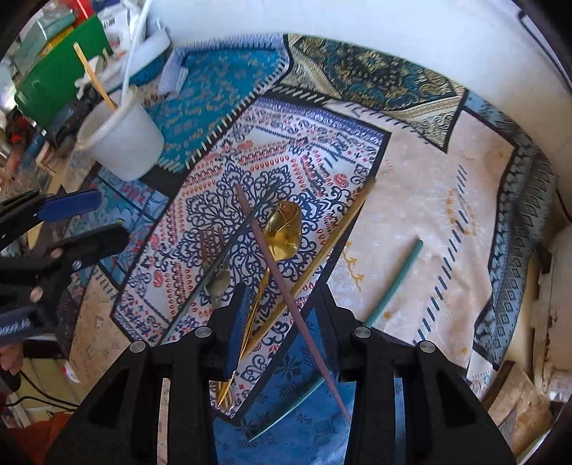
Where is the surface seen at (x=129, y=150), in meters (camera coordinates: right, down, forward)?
(-0.167, -0.095, 0.191)

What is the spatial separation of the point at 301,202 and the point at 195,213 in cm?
10.3

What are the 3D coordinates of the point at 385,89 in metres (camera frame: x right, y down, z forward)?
(0.136, -0.187, 0.213)

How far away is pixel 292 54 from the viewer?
0.236 metres

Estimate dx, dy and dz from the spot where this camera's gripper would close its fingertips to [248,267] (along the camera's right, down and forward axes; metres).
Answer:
(-0.027, -0.011, 0.053)

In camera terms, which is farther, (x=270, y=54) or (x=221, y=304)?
(x=270, y=54)

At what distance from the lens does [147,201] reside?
217mm

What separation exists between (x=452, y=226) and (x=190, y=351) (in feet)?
0.748

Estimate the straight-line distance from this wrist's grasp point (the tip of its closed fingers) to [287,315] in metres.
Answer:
0.046

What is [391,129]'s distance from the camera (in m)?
0.203

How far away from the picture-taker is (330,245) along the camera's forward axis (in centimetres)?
17.5

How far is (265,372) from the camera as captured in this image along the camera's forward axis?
0.154 meters

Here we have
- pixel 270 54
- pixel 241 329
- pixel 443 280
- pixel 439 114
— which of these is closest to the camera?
pixel 241 329

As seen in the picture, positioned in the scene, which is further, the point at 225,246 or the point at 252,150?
the point at 252,150

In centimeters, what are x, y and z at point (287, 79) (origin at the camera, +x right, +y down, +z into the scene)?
(1.2, -22.0, 25.4)

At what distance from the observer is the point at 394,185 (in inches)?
7.30

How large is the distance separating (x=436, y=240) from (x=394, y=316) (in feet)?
0.264

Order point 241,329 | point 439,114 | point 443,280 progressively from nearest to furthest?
point 241,329, point 443,280, point 439,114

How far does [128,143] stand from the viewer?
0.183m

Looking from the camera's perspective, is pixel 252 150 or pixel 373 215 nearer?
pixel 373 215

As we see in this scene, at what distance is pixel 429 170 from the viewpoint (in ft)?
0.610

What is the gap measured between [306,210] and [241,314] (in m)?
0.118

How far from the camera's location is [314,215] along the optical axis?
7.37 inches

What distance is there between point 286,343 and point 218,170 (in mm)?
175

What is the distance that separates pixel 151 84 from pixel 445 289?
21.25 inches

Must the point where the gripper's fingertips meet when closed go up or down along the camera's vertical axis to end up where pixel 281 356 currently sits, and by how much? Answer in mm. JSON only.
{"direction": "down", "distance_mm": 59}

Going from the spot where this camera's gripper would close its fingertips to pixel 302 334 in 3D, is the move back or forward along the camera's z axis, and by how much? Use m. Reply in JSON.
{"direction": "forward", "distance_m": 0.029}
